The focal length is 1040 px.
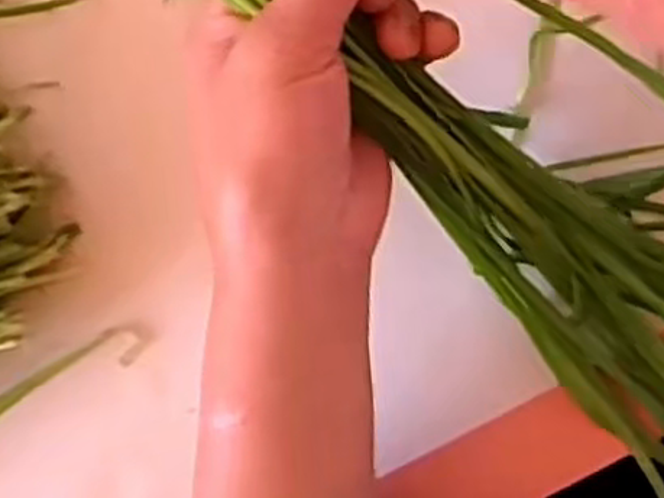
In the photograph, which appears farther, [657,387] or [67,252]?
[67,252]

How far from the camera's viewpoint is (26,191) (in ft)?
1.339

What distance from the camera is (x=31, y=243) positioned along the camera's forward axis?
0.409 m

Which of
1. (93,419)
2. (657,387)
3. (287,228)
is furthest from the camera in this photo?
(93,419)

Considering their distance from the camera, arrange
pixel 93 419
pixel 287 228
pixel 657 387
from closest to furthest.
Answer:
pixel 287 228 < pixel 657 387 < pixel 93 419

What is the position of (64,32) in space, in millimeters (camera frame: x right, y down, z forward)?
(-107, -87, 429)

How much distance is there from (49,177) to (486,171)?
0.177m

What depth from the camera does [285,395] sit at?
308 millimetres

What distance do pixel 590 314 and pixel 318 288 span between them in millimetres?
107

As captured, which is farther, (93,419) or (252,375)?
(93,419)

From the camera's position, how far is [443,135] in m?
0.331

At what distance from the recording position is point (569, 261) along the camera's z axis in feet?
1.147

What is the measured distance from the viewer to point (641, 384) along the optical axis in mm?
363

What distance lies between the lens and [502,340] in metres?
0.385

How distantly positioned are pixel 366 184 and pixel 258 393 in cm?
7.0

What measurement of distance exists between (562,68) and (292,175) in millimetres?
136

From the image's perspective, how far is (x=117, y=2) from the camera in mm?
425

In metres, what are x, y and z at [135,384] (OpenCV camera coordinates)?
(-0.074, 0.051, 0.406)

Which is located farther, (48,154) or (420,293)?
(48,154)

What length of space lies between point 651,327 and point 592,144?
0.075m

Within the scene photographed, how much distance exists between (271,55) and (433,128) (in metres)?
0.063

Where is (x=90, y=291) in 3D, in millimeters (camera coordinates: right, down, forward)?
(-93, 16, 417)

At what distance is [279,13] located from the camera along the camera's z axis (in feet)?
0.968
